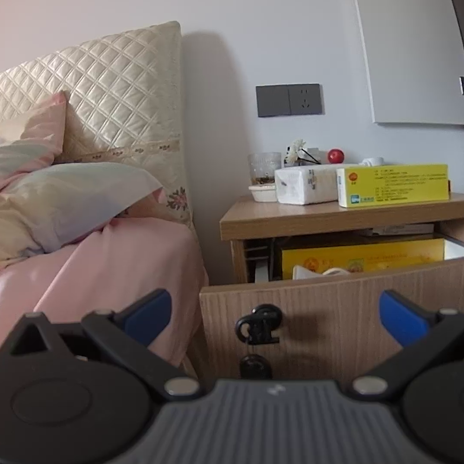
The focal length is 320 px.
Input: Which border of the image, left or right, is nearer to the yellow box @ (363, 186)?
Output: right
Input: Would a small pan to the right move the yellow box @ (363, 186) closer to the edge of the picture?
Output: no
